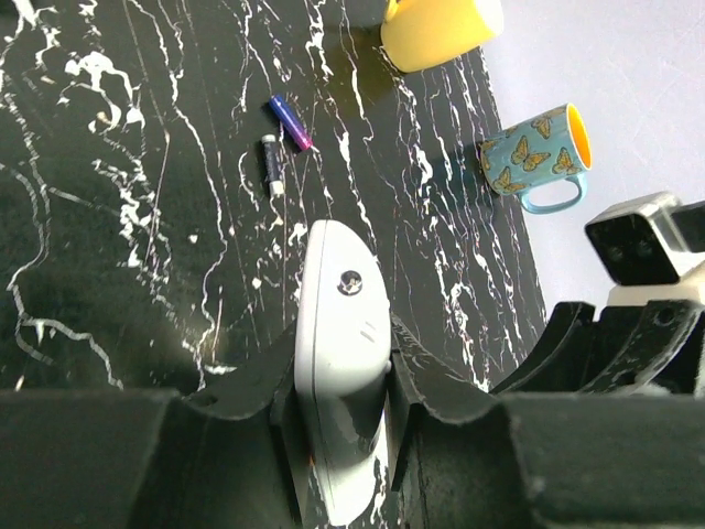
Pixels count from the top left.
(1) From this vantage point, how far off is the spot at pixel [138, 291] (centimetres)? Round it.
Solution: That's 22 cm.
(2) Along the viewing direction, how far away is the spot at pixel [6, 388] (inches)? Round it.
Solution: About 7 in from the camera.
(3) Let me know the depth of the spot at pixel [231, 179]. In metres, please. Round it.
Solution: Close to 0.28 m.
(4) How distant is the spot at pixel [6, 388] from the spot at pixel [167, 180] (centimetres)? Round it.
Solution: I'd say 13 cm.
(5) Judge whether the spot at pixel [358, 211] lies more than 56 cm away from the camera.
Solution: No.
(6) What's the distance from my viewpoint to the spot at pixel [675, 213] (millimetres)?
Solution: It's 204 mm away.
